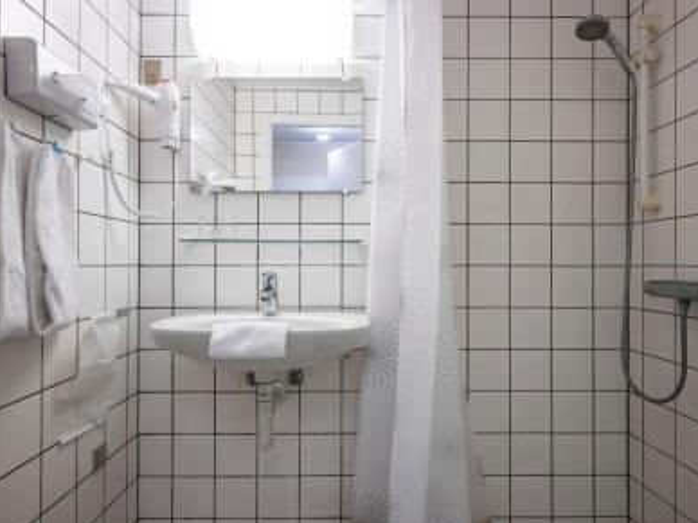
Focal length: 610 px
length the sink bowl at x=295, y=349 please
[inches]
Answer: 23.0 inches
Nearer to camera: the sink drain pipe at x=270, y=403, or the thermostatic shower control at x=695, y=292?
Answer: The thermostatic shower control
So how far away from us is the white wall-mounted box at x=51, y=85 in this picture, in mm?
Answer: 1396 millimeters
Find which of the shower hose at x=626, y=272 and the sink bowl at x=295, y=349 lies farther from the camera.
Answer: The shower hose
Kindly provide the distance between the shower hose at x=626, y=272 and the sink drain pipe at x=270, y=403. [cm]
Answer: 121.6 centimeters
